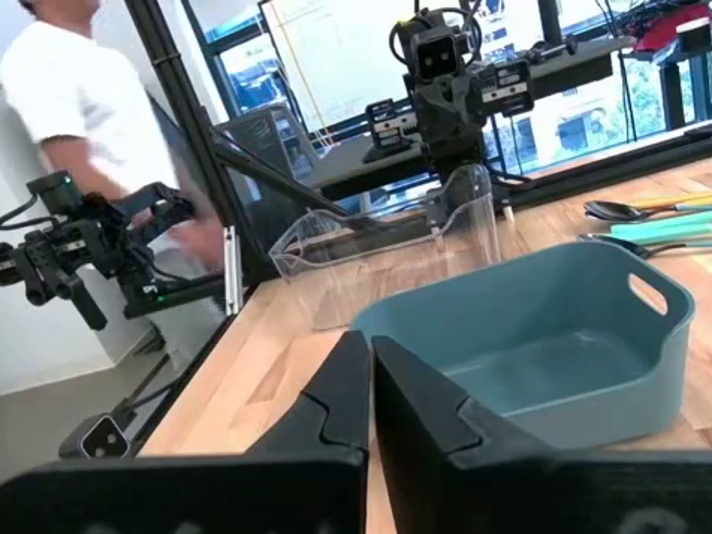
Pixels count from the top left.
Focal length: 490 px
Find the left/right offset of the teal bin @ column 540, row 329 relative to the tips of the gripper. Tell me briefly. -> Should be 15.9 centimeters right.
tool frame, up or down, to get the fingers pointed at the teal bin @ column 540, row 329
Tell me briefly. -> Go down.
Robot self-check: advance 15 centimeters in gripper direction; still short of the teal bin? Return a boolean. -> True
